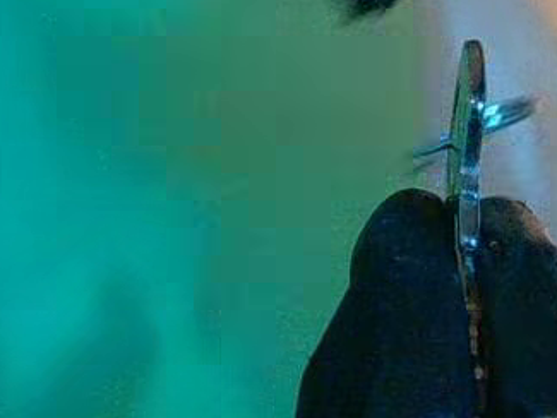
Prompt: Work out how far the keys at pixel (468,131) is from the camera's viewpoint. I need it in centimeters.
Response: 9.0

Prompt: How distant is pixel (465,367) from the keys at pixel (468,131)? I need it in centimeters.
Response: 3.8

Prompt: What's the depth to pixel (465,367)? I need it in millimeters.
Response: 62

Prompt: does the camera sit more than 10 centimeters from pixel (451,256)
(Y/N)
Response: N

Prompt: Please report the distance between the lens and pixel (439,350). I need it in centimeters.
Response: 6.3

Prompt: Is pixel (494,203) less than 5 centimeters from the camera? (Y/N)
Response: N

